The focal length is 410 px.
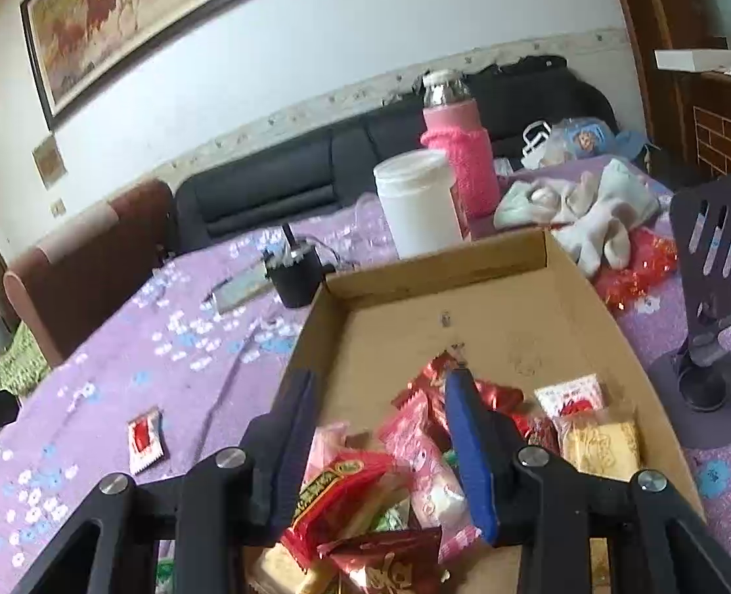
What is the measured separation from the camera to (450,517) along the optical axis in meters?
0.160

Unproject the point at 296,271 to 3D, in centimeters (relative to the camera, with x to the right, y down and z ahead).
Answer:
(-7.4, -2.7, 42.6)

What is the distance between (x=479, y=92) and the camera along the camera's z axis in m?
1.290

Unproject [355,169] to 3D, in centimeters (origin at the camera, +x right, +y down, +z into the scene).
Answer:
(-3.8, -46.1, 141.8)

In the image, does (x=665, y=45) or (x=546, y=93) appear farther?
(x=546, y=93)

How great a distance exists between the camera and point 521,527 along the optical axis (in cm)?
6.3

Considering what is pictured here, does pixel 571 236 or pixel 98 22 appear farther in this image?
pixel 98 22

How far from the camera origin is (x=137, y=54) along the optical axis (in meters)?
1.531

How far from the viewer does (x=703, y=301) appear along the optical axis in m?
0.142

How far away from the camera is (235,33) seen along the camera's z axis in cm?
145.5

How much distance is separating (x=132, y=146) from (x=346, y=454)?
2214 mm

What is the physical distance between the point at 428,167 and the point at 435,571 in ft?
1.122

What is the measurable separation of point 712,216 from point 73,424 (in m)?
0.589

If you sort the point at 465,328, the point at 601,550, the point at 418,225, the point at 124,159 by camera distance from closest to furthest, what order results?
the point at 601,550
the point at 465,328
the point at 418,225
the point at 124,159

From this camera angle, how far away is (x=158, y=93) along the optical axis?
1.637 m

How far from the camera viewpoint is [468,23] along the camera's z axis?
130.7 centimetres

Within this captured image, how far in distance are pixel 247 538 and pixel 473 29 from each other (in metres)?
1.735

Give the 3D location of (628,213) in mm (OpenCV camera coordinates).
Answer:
(240, -74, 306)

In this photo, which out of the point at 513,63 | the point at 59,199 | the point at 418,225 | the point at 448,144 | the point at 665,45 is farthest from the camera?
the point at 59,199

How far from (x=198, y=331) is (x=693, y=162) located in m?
1.416

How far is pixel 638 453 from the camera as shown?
14.6 cm

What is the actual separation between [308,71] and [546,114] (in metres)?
0.992
